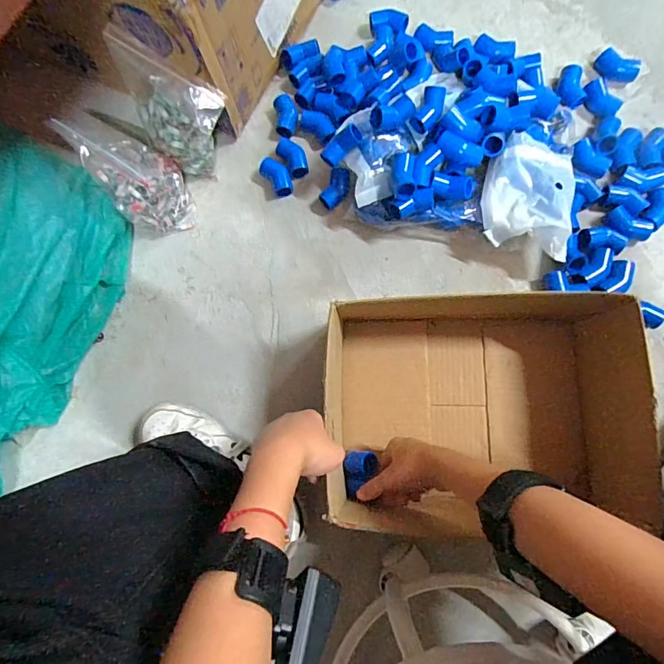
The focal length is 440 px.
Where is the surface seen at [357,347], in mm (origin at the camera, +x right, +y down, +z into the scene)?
(32, 20, 546)

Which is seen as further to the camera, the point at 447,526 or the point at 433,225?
the point at 433,225

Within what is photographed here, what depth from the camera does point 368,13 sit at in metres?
0.619

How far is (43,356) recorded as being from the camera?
531 millimetres

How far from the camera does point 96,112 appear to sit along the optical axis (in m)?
0.611

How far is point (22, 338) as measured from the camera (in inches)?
19.72

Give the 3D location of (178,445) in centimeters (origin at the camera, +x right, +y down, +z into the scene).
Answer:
(-14.1, 10.5, 40.4)

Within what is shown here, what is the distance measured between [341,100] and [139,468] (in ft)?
1.636

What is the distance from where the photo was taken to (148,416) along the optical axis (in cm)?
52.8

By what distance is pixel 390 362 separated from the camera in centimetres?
54.7

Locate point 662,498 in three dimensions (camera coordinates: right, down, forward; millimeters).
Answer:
(301, 152, 401)

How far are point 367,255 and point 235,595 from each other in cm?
42.9

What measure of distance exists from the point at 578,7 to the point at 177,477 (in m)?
0.768

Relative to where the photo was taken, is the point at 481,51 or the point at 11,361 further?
the point at 481,51

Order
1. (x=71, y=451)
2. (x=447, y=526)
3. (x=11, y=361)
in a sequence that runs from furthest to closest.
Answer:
(x=71, y=451), (x=11, y=361), (x=447, y=526)

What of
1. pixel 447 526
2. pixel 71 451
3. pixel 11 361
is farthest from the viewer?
pixel 71 451

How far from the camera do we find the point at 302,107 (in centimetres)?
59.1

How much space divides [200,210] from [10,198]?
0.210 metres

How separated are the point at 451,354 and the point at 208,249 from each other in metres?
0.347

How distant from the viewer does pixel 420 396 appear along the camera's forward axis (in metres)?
0.540

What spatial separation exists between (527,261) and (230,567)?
1.611 ft

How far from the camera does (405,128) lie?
53.7 cm
